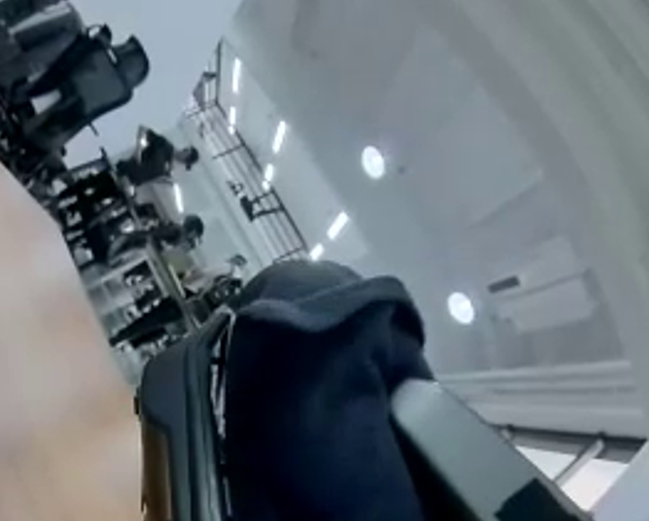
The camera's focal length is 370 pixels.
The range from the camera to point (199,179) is 21.5 feet.
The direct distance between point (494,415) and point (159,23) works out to 23.2 feet.
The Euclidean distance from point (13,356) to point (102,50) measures 6.6 feet.
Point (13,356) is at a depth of 1.0 feet.
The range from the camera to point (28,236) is 1.9 feet.
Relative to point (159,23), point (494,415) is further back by 7.9 feet.
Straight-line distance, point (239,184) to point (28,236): 21.4 feet.
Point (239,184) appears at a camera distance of 22.6 feet.
